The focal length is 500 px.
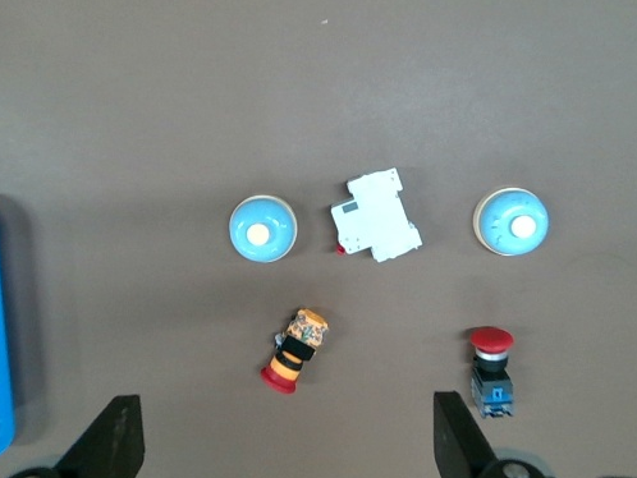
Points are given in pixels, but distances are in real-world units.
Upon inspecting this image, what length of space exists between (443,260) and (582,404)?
20.6 cm

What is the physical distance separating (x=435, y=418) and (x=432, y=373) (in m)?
0.37

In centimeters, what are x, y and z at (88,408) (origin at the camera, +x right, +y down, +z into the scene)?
(-23.8, 17.5, 51.6)

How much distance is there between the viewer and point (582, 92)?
44.4cm

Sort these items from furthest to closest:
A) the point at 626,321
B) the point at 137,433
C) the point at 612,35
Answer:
1. the point at 626,321
2. the point at 612,35
3. the point at 137,433

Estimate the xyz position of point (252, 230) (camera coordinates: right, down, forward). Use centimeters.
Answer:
(-5.8, -0.8, 43.7)

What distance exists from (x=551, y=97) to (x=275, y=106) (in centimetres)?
25.4

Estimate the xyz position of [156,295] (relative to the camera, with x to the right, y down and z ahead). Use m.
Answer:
(-0.160, 0.056, 0.493)

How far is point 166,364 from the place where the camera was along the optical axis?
0.51m

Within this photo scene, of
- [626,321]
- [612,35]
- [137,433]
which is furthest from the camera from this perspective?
[626,321]

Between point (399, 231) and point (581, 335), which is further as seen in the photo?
point (581, 335)

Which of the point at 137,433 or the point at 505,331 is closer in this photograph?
the point at 137,433

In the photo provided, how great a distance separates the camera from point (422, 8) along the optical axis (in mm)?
437

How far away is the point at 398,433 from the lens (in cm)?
50.9

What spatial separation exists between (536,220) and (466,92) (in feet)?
0.43

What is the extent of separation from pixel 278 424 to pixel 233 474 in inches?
2.95

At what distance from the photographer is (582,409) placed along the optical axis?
1.632ft

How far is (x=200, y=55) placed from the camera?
45.1cm

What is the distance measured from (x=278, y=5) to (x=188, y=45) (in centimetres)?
9.0

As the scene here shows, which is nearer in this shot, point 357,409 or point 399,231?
point 399,231

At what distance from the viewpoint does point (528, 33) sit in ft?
1.43

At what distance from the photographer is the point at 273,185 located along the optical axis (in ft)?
1.54

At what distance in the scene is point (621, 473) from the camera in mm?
508
